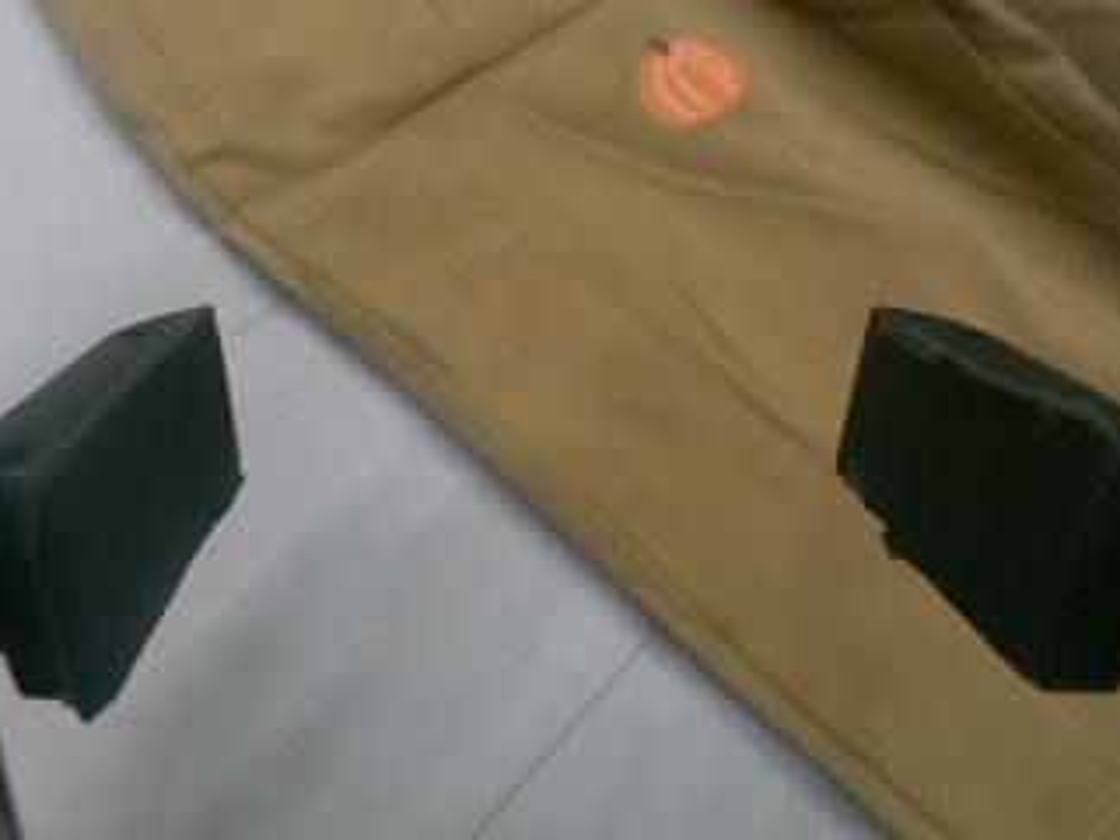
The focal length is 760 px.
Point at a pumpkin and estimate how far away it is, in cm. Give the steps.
Position in the image: (691, 85)
Opposite edges: (638, 82), (743, 82)
Size in the image = 743 - 638 = 105 px
Physical size ≈ 2.4 cm
Distance from the camera = focal length * physical size / size in the image = 760 * 2.4 / 105 = 17.4 cm
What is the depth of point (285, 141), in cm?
15.7
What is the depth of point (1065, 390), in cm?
6.9
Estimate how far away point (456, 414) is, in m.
0.14
